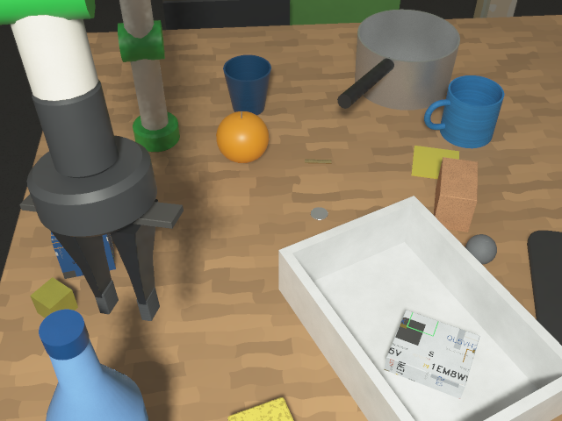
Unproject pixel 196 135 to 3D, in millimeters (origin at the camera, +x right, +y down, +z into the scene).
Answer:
(-137, -121, 1075)

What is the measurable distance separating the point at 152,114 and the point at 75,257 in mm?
540

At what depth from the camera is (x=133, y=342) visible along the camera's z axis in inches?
31.35

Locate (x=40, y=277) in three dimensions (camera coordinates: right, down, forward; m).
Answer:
(-0.312, 0.087, 0.866)

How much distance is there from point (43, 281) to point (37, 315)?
5.3 cm

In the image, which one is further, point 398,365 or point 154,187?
point 398,365

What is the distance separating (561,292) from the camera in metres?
0.838

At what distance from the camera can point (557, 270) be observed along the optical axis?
0.863 meters

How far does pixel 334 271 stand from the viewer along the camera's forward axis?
0.868 meters

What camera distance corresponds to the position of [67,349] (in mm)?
444

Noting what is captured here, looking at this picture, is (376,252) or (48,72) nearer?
(48,72)

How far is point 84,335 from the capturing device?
45.3cm

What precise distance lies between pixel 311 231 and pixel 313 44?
49.1cm

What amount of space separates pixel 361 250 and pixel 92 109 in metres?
0.515

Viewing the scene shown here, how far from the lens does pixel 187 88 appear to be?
1.168 metres

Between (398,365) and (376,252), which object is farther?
(376,252)

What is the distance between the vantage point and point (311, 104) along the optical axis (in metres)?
1.134
